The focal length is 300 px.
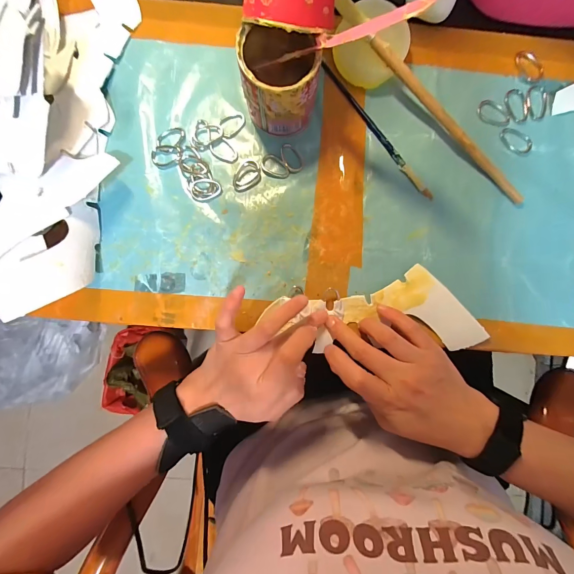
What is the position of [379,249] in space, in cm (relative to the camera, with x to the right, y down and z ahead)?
(9.3, -3.8, 30.1)

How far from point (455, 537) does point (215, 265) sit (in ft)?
0.895

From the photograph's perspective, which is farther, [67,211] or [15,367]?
[15,367]

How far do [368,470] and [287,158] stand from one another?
0.304 metres

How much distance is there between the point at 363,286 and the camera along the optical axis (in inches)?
11.81

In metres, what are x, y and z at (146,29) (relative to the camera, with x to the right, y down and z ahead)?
(-0.132, -0.244, 0.292)

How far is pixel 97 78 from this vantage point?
28.2 cm

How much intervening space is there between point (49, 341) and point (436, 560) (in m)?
1.084

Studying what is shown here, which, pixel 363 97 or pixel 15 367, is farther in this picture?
pixel 15 367

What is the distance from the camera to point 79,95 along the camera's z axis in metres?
0.272

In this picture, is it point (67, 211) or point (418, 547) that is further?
point (67, 211)

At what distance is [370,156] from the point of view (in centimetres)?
29.7

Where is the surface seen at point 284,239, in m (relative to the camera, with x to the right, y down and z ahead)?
(-0.003, -0.047, 0.299)

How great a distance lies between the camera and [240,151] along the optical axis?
30.0 cm

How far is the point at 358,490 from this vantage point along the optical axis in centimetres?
22.1

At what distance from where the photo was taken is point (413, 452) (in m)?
0.292

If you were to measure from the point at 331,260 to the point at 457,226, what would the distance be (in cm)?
13.2

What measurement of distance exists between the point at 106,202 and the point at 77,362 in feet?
2.953

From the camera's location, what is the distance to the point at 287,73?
26.2 centimetres

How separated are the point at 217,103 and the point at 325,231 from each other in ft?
0.528

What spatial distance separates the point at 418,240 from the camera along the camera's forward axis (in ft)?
0.982

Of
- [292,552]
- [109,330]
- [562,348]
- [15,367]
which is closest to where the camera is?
[292,552]

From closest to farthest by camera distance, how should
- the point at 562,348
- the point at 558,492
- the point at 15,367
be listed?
the point at 558,492 → the point at 562,348 → the point at 15,367
